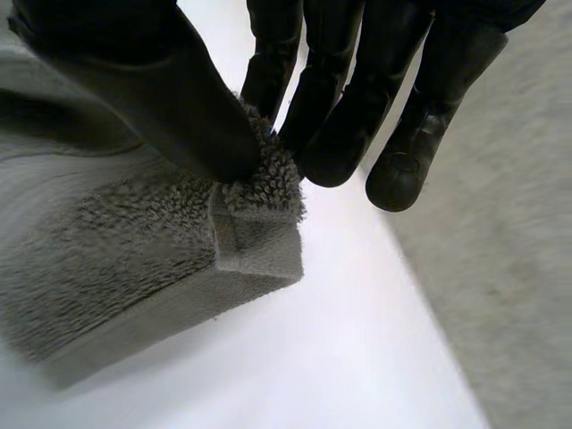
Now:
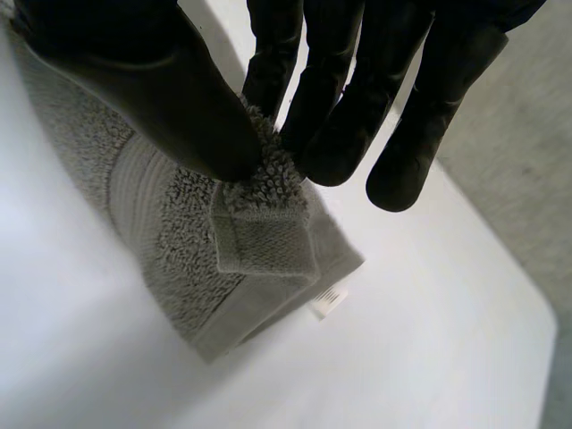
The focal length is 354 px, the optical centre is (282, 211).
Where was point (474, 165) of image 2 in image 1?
[441, 271]
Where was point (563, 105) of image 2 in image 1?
[540, 235]
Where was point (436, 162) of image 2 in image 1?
[403, 258]
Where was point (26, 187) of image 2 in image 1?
out of view
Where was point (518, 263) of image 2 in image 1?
[470, 384]
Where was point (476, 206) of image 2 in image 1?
[436, 313]
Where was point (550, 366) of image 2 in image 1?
out of view
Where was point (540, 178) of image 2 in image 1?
[506, 303]
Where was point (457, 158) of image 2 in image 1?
[425, 259]
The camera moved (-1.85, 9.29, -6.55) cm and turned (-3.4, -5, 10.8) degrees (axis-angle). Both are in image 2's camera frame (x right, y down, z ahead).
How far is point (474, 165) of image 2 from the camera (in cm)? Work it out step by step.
Same point in image 1: (441, 271)
Lens distortion: small
With the camera's turn undone = (441, 271) rotated by (3.4, 5, -10.8) degrees = (485, 217)
Parallax in y = 217 - 165 = 52 px
Pixels from centre = 217 - 211 = 6 px
Depth = (focal length · move down - pixels from centre · move ahead) / parallax = (354 · 9.29 - 6 · (-6.55)) / 52 = (3288.66 - (-39.3)) / 52 = 3327.96 / 52 = 64.0 cm
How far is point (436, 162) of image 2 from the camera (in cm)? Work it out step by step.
Same point in image 1: (403, 258)
Lens distortion: small
With the camera's turn undone = (403, 258) rotated by (3.4, 5, -10.8) degrees = (443, 211)
Parallax in y = 211 - 162 = 49 px
Pixels from centre = 211 - 211 = 0 px
Depth = (focal length · move down - pixels from centre · move ahead) / parallax = (354 · 9.29 - 0 · (-6.55)) / 49 = (3288.66 - 0) / 49 = 3288.66 / 49 = 67.1 cm
